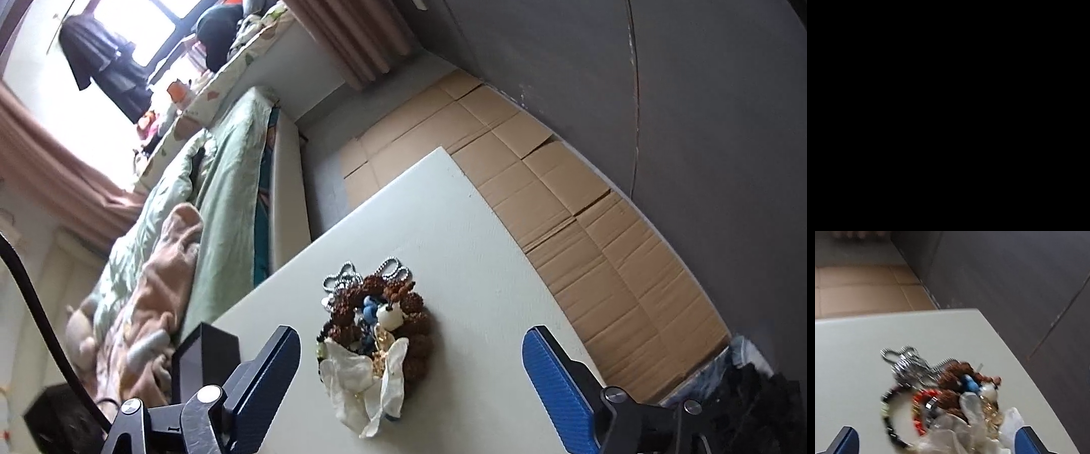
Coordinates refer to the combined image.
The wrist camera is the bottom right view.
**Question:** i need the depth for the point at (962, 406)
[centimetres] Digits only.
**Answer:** 18.3

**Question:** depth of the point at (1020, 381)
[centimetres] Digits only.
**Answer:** 29.6

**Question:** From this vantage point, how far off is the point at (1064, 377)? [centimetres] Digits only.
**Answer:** 61.8

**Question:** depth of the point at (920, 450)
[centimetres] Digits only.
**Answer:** 17.4

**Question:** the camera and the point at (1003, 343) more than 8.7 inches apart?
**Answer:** yes

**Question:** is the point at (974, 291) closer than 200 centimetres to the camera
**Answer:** yes

